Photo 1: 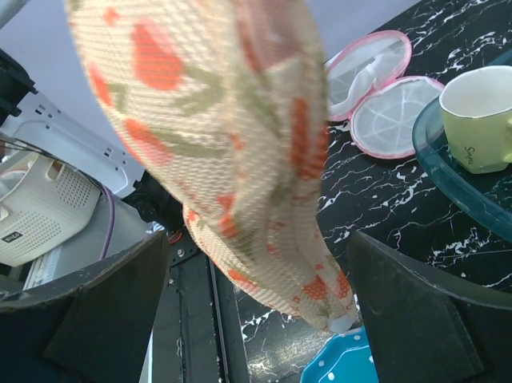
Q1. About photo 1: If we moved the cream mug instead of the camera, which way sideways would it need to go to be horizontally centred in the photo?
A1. left

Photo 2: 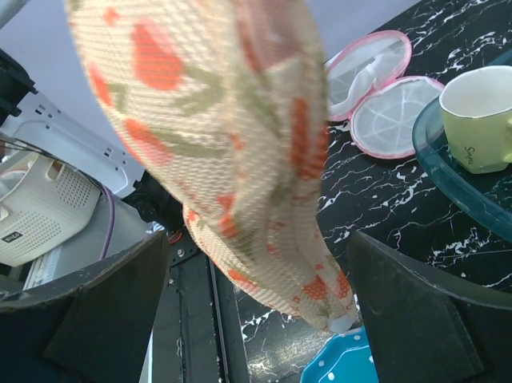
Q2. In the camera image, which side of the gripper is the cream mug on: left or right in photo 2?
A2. right

